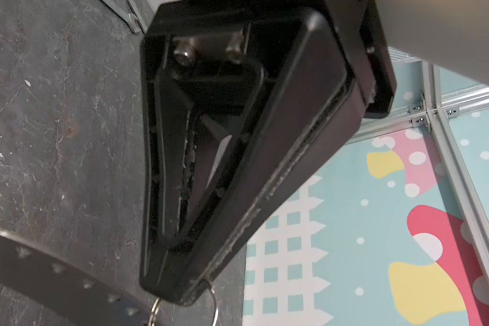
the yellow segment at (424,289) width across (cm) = 10
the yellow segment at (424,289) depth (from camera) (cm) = 63
